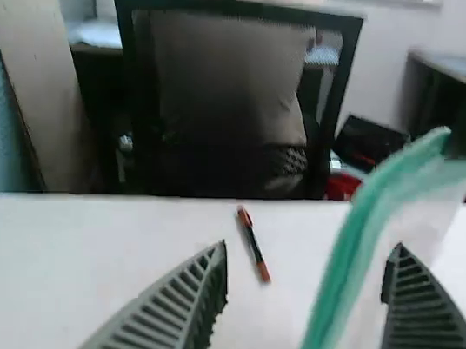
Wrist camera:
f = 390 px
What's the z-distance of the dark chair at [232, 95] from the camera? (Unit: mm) I'd say 825 mm.
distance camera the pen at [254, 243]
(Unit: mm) Maybe 479 mm.
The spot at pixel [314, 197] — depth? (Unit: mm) About 958 mm.
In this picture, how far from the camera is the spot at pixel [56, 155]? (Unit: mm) The camera is 1373 mm from the spot at pixel [56, 155].
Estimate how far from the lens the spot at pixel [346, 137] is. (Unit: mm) The spot at pixel [346, 137] sits about 1541 mm away.
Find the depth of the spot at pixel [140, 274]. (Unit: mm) It's roughly 440 mm from the lens.
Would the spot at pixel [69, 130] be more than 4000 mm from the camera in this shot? no
